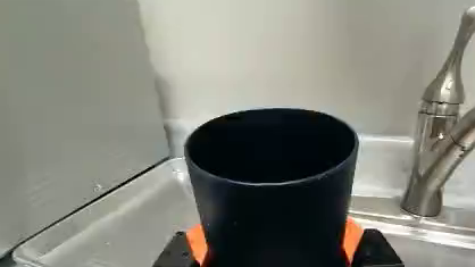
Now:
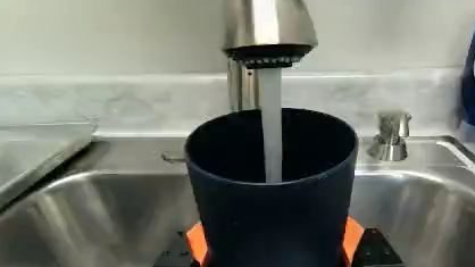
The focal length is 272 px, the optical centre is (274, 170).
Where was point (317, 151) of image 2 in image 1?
moved
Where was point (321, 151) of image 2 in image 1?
moved
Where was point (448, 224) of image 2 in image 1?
out of view
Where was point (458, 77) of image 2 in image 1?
out of view
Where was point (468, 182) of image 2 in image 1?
out of view
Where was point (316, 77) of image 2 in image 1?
out of view
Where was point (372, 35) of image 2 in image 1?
out of view
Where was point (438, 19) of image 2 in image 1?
out of view
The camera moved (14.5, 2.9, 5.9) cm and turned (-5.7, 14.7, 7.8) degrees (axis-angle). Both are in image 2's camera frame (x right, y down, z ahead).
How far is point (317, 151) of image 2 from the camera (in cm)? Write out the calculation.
In image 1: it moved, so can't triangulate
Depth ≈ 14.2 cm
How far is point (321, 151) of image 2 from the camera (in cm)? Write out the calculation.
In image 1: it moved, so can't triangulate
Depth ≈ 14.0 cm
